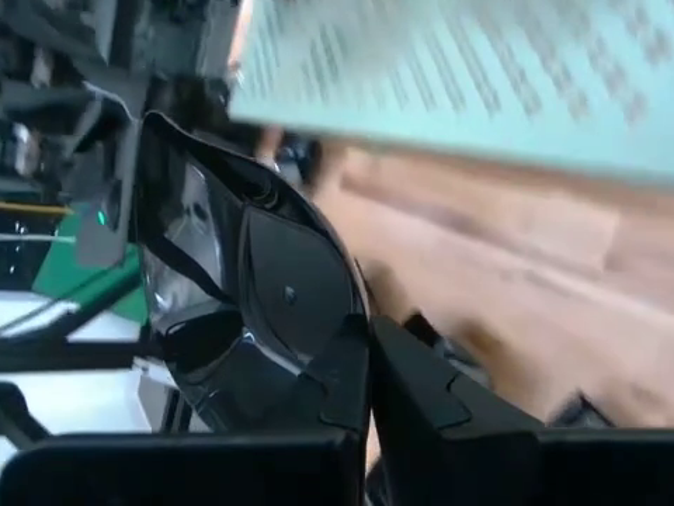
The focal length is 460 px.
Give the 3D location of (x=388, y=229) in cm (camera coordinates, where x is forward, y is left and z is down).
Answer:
(42.0, -4.7, -2.1)

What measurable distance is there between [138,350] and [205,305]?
1.949 ft

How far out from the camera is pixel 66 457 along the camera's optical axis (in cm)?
3.4

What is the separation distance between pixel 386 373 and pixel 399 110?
15.2 cm

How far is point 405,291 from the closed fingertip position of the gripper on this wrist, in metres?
0.289

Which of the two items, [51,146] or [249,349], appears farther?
[51,146]

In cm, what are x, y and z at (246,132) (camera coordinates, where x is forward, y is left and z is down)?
(64.2, 12.8, -17.0)

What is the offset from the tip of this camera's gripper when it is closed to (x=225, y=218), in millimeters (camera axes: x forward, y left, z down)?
(16, 39, -28)

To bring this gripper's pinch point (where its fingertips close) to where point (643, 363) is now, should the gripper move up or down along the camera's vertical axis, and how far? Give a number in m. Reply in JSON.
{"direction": "down", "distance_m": 0.041}

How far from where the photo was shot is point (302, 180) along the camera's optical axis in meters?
0.528

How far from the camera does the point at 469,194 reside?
351 millimetres

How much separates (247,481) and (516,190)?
32.0cm

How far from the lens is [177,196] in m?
0.131

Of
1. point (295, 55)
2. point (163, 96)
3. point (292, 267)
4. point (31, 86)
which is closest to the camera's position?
point (292, 267)

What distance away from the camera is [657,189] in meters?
0.126

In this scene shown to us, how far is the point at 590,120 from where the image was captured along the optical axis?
136 millimetres

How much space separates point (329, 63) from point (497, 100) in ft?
0.399

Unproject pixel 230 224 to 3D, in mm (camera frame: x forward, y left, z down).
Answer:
(125, 29, -8)

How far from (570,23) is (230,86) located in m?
0.575

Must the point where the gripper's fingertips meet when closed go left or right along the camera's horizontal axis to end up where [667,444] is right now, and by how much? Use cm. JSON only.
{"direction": "right", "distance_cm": 1.7}

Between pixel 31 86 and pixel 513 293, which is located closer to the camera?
pixel 513 293

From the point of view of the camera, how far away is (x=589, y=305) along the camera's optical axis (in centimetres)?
27.3

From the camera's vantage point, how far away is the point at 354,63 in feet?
0.770

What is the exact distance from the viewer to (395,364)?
0.256ft

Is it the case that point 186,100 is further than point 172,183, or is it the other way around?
point 186,100

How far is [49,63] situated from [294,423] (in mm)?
406

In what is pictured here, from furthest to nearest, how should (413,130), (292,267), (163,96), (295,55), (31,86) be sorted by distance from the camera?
(163,96) > (31,86) > (295,55) > (413,130) > (292,267)
